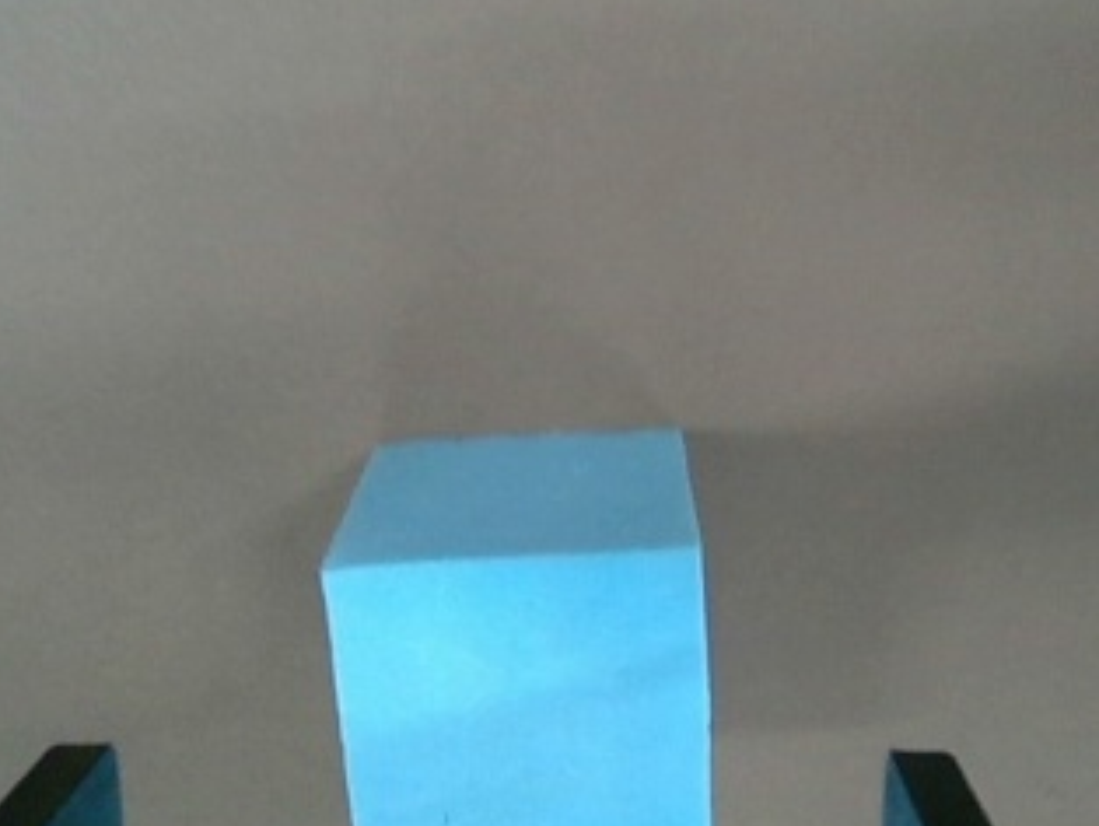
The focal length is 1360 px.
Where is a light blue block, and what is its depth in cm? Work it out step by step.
Location: (516, 582)
Endpoints: (339, 676), (706, 657)
Apparent span = sqrt((706 - 339)**2 + (676 - 657)**2) = 367 px
Real span ~ 5.7 cm
Distance = focal length * real span / apparent span = 1360 * 5.7 / 367 = 21.1 cm
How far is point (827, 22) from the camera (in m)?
0.24
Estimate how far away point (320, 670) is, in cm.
27.7
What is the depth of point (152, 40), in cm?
24.7
